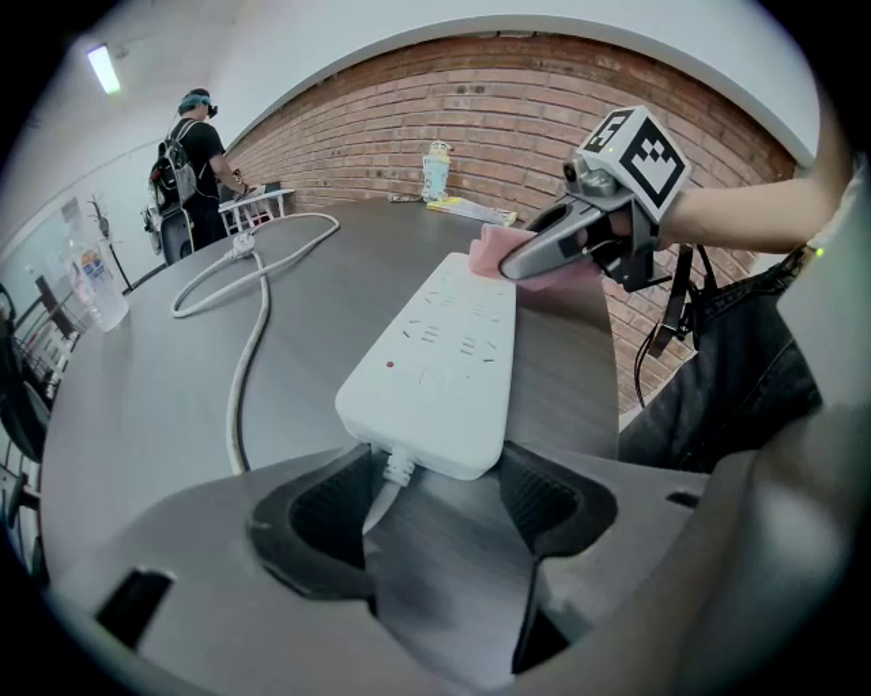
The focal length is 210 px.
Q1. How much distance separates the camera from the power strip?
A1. About 101 mm.

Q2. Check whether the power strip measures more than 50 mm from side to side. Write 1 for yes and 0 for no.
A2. 1

